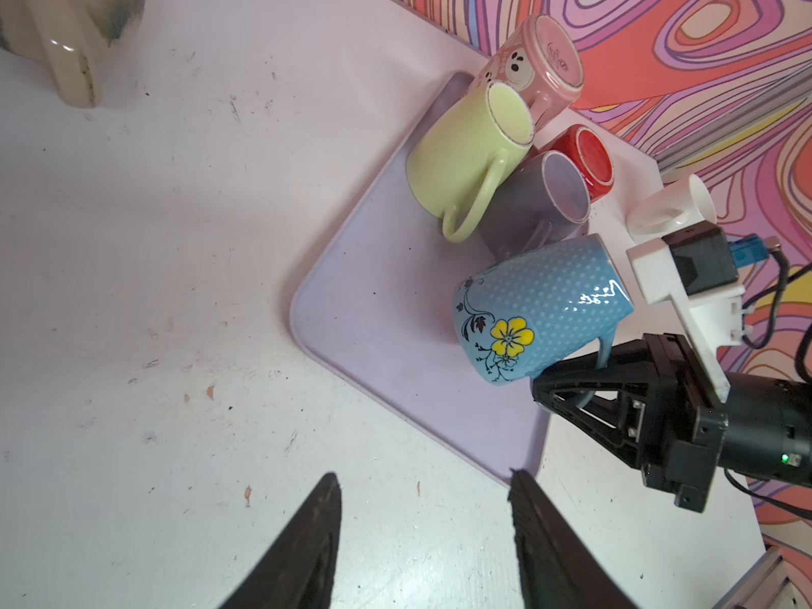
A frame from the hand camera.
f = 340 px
Does the yellow flower at 512,335 need a smaller clear spot on the shelf than the light green mug at 475,144 before the robot sets it down?

yes

If the camera turned away from the grey-purple mug at 536,212 by mistake, from which edge of the view would the grey-purple mug at 536,212 leave, left or right?

right

Which would take more copies to span the length of a table: the blue mug at 550,301 or the yellow flower at 512,335?

the yellow flower

From the camera's own point of view, is the blue mug at 550,301 toward its right or left?

right

